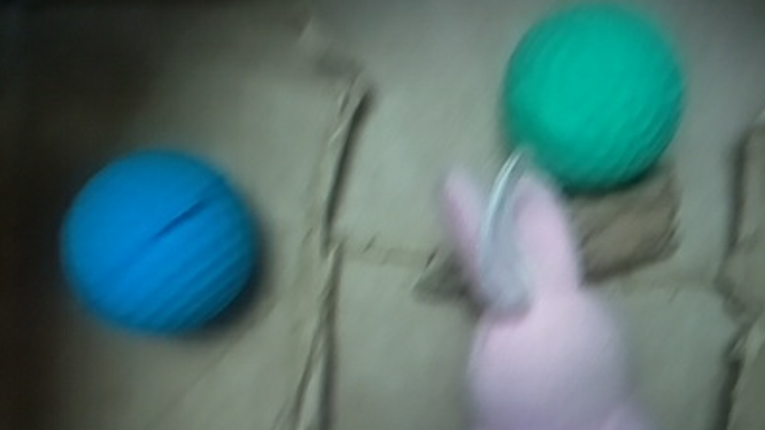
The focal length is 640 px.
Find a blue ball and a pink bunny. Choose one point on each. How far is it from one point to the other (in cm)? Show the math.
Blue ball: at (158, 241), depth ≈ 13.3 cm
Pink bunny: at (548, 357), depth ≈ 13.2 cm
Gap in the image plane ≈ 8.5 cm
Depth gap = 13.3 - 13.2 = 0.1 cm
Straight-line distance = sqrt(gap in the image plane^2 + depth gap^2) = sqrt(8.5^2 + 0.1^2) = 8.5 cm
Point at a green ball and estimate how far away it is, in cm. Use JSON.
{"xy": [594, 93], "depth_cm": 12.7}
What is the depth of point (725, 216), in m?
0.16
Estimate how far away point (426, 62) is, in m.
0.16
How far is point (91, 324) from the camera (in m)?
0.16
